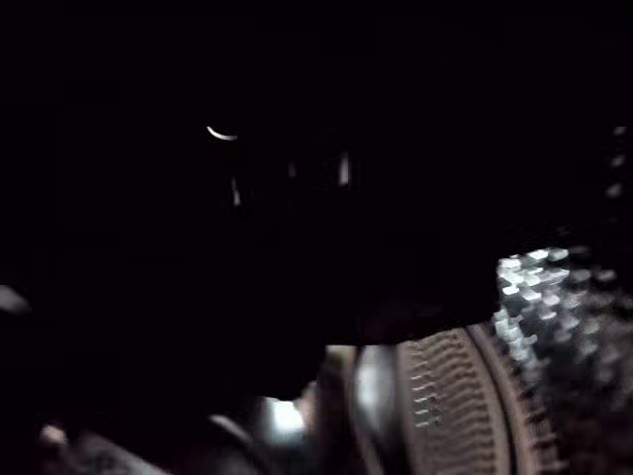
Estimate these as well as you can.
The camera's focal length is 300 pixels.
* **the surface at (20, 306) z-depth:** 15.6 centimetres
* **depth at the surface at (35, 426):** 17.7 centimetres
